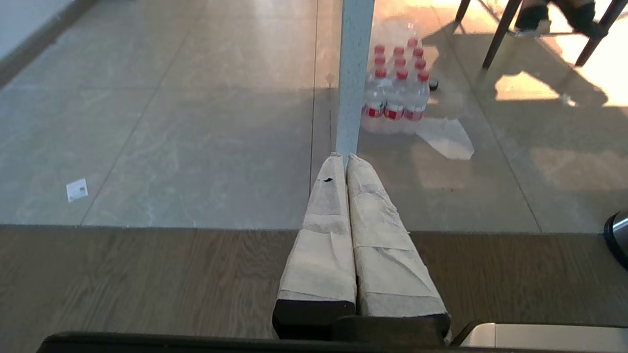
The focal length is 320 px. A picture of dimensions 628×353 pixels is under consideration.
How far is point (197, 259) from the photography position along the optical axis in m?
0.80

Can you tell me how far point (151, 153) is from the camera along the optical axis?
3.375 feet

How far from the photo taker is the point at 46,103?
1.20 m

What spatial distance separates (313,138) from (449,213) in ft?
1.58

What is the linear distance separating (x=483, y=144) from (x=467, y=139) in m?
0.05

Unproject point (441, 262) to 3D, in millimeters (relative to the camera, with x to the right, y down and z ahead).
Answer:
(321, 201, 795)

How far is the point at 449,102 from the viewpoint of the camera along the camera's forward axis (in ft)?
3.86

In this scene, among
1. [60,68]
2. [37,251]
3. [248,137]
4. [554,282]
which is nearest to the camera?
[554,282]

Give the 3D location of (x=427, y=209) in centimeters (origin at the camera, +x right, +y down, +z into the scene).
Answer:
(31.9, 7.7, 88.9)

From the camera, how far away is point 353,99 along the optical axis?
52.7cm

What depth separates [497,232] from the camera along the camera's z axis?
0.84 metres

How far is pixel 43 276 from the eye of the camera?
2.571 ft

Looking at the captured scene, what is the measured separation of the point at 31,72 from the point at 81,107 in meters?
0.39

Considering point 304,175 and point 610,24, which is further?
point 610,24

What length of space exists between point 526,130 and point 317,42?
926mm

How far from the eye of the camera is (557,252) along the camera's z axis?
80.7 cm

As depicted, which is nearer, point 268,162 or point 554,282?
point 554,282

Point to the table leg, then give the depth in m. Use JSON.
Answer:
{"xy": [354, 73], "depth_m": 0.488}
